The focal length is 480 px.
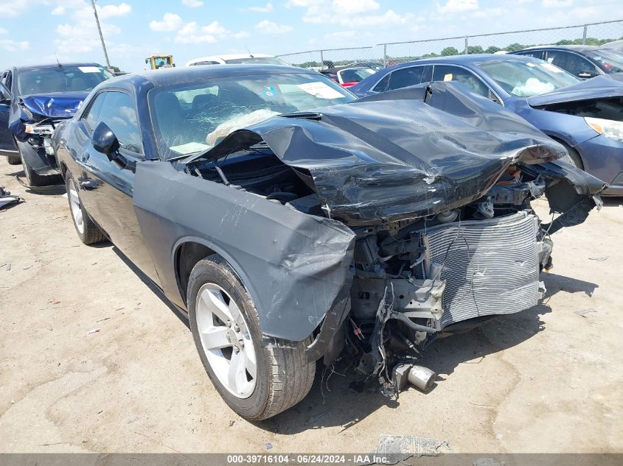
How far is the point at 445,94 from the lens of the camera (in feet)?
11.2

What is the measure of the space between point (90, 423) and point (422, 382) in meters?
1.85

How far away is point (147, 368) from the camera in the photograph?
10.3ft

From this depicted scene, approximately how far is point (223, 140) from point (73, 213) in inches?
150

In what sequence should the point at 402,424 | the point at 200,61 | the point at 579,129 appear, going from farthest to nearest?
the point at 200,61
the point at 579,129
the point at 402,424

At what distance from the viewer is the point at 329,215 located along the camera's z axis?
7.25 feet

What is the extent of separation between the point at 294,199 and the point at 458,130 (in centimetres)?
104

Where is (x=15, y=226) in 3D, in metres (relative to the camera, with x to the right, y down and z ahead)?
(-4.01, -0.09, 6.55)

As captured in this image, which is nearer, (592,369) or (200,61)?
(592,369)

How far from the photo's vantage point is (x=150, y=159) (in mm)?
3088

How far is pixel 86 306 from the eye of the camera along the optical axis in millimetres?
4105

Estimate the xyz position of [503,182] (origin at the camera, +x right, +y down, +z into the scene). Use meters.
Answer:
(1.16, -0.31, 2.92)

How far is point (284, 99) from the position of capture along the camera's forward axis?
374 cm

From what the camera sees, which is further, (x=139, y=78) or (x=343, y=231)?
(x=139, y=78)

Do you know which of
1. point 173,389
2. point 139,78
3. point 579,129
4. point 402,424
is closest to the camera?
point 402,424

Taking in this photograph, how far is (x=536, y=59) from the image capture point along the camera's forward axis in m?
6.87

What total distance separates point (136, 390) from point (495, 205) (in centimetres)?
244

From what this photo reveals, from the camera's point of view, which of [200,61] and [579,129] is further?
[200,61]

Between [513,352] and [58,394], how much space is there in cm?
282

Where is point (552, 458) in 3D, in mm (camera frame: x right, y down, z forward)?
(1092, 1022, 2191)

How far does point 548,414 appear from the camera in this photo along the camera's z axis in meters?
2.45

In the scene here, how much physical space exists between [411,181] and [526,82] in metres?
4.92

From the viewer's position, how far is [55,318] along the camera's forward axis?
395 centimetres
